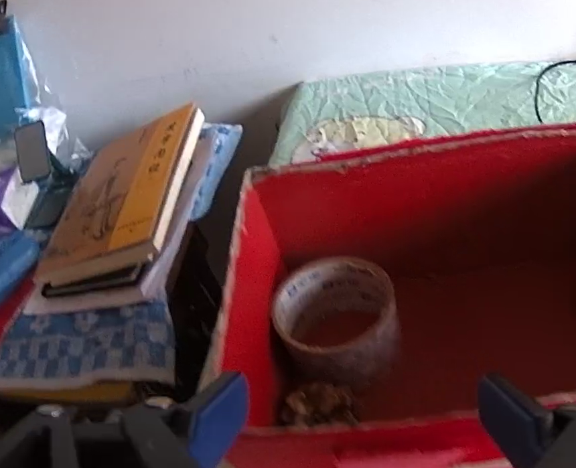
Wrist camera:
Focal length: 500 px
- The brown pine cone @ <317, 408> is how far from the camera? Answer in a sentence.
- From where the picture was taken, the brown pine cone @ <317, 408> is about 292 millimetres away.
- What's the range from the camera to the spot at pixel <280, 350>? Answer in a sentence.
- Seen from the camera, the spot at pixel <280, 350> lies at a depth of 333 millimetres.
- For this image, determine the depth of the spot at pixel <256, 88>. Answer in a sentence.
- The photo places the spot at pixel <256, 88> at a depth of 752 millimetres.
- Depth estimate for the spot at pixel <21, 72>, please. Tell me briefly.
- The depth of the spot at pixel <21, 72> is 696 millimetres.
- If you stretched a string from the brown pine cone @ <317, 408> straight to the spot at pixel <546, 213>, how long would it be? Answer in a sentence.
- Measured in 3D, the distance from the brown pine cone @ <317, 408> to the spot at pixel <546, 213> is 222 millimetres.
